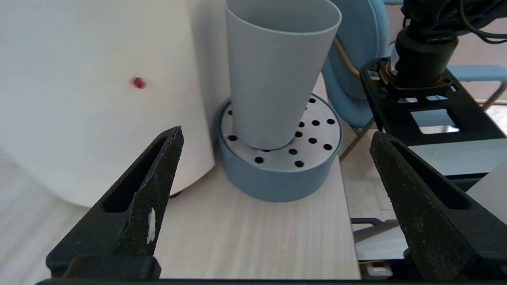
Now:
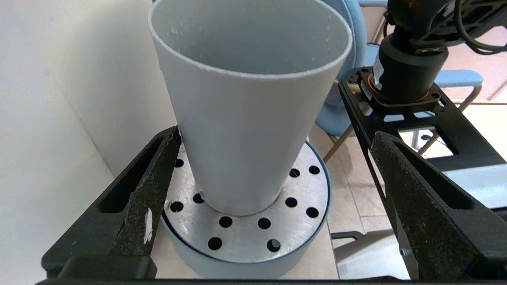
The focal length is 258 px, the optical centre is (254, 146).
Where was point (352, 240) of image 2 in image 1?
[371, 225]
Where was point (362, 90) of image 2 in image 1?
[380, 77]
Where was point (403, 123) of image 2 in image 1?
[416, 105]
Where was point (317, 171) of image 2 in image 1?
[332, 122]
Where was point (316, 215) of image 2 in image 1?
[330, 148]
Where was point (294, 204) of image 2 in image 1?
[315, 142]
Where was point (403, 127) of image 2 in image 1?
[416, 108]
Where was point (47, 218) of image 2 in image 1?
[164, 124]
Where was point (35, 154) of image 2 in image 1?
[168, 79]
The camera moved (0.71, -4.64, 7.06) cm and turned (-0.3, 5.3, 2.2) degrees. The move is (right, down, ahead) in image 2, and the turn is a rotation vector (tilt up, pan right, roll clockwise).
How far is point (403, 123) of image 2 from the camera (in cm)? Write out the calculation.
Match in image 1: (416, 105)
Lens distortion: small
Without the rotation = (416, 105) rotated by (0.3, -5.3, -2.2) degrees = (383, 100)
Disparity in y = 100 - 123 = -23 px
Pixels from centre = 100 - 146 = -46 px
Depth = (focal length * move down - pixels from centre * move ahead) / disparity = (258 * (-4.64) - (-46) * 7.06) / (-23) = (-1197.12 - (-324.76)) / (-23) = -872.36 / (-23) = 37.9 cm
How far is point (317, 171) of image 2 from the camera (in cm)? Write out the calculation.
Match in image 1: (332, 122)
Lens distortion: small
Without the rotation = (332, 122) rotated by (0.3, -5.3, -2.2) degrees = (306, 119)
Disparity in y = 119 - 171 = -52 px
Pixels from centre = 119 - 146 = -27 px
Depth = (focal length * move down - pixels from centre * move ahead) / disparity = (258 * (-4.64) - (-27) * 7.06) / (-52) = (-1197.12 - (-190.62)) / (-52) = -1006.5 / (-52) = 19.4 cm
